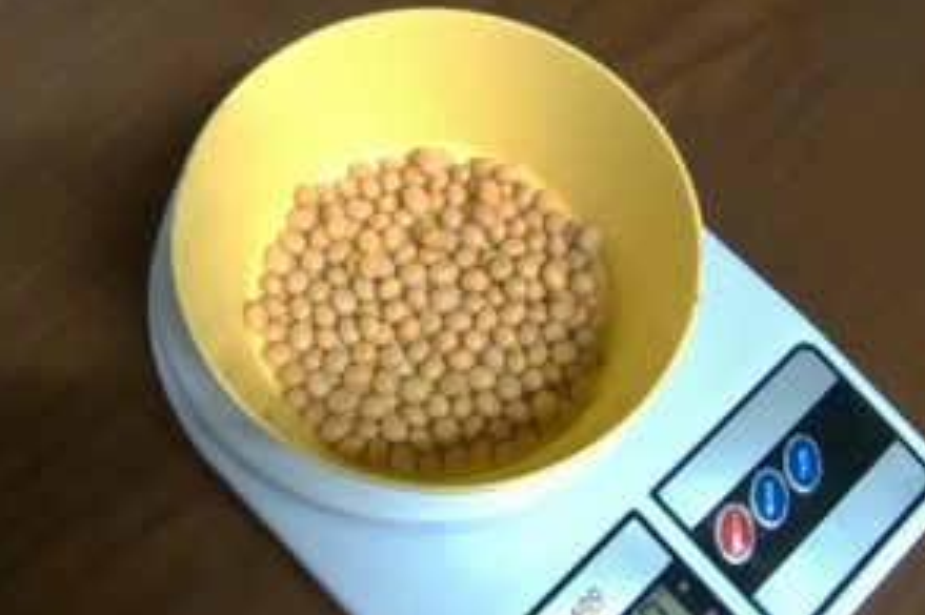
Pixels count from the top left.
What is the distance between the white scale @ x=604, y=610 and the pale-yellow bowl @ x=408, y=77, measured point to point, in m?
Answer:
Around 0.147 m
Would you mind estimating how wide the pale-yellow bowl is, in m?
Answer:
Around 0.120 m
